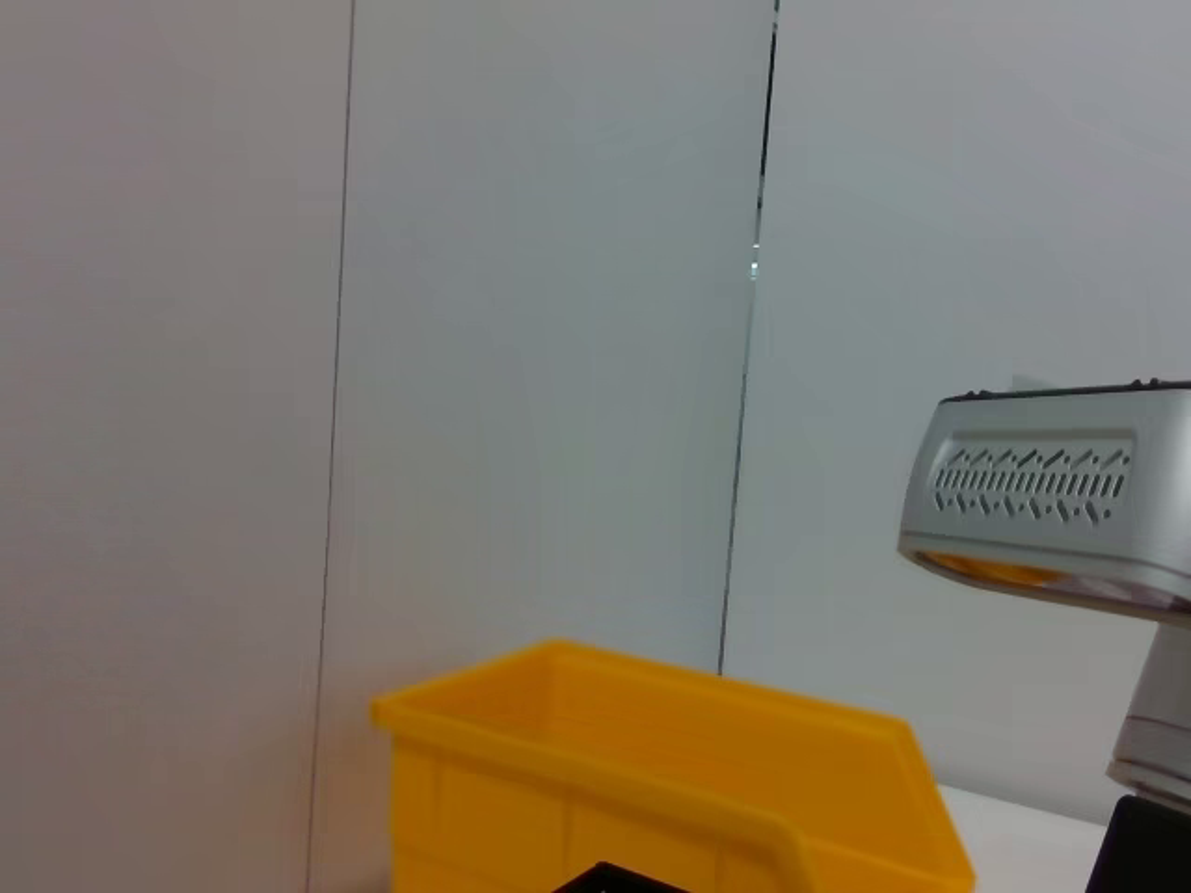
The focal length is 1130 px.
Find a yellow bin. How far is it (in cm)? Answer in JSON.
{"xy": [551, 761], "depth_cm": 41.8}
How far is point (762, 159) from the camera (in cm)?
81.3
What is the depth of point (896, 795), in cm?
48.1
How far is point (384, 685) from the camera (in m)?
0.545
